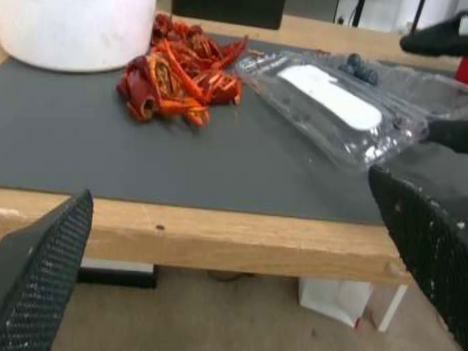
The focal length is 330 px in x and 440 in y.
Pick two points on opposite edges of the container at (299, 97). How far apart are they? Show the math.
Physical span ≈ 20.7 cm
Edge pixels: (236, 65), (402, 150)
Span in pixels = √((402 - 236)² + (150 - 65)²) = 186 px
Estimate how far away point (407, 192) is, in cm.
9.8
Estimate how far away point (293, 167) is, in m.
0.30
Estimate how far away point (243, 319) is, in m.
1.12
